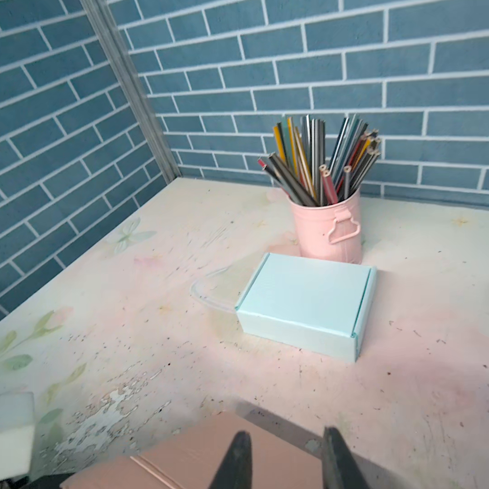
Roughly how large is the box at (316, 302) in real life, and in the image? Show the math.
True size ≈ 15.6 cm
Endpoints: (246, 286), (367, 315)
Size in pixels = √((367 − 246)² + (315 − 286)²) = 124 px
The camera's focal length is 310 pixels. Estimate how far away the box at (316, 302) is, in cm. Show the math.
Depth = focal length × true size / size in pixels = 310 × 15.6 / 124 = 39.0 cm
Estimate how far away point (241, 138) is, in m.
0.674
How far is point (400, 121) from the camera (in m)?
0.492
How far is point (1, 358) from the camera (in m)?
0.468
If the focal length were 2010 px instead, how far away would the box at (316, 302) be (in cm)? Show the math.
Depth = focal length × true size / size in pixels = 2010 × 15.6 / 124 = 252.9 cm
